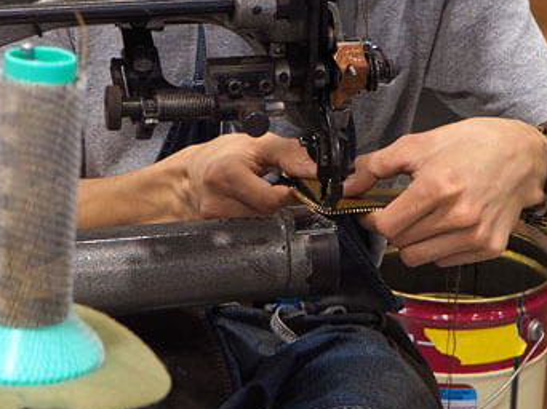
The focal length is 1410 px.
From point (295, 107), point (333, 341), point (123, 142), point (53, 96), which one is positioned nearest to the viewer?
point (53, 96)

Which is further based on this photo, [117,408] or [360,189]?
[360,189]

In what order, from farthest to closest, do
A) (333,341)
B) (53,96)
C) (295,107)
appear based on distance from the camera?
1. (333,341)
2. (295,107)
3. (53,96)

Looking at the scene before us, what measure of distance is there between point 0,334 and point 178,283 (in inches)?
16.4

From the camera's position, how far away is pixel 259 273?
1047 millimetres

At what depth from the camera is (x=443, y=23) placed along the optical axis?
1502mm

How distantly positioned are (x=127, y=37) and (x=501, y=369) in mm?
1309

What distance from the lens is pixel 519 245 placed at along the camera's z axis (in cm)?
229

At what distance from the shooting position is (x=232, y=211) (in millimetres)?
1133

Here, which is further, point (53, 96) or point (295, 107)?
point (295, 107)

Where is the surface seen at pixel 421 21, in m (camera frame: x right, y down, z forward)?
(0.16, -0.19, 1.50)

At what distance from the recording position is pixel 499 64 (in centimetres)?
146

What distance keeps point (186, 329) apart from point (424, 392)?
0.22m

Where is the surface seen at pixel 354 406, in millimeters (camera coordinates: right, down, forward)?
(61, 154, 1090)

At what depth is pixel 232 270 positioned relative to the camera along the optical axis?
1.04 meters

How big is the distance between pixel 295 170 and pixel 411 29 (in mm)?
423

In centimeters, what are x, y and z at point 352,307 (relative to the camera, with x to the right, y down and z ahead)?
(7, 9, 123)

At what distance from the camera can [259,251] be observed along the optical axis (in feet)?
3.44

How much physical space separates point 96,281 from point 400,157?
0.89ft

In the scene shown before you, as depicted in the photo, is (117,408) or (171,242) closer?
(117,408)

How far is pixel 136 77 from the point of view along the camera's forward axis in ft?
3.08

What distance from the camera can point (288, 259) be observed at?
1053 mm

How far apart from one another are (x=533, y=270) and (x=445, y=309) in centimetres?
26
